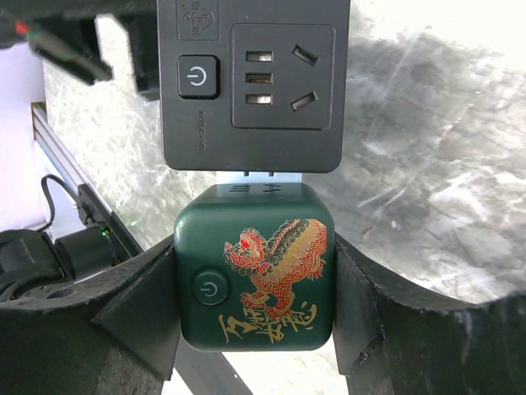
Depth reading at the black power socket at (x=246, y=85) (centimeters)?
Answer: 9.2 centimeters
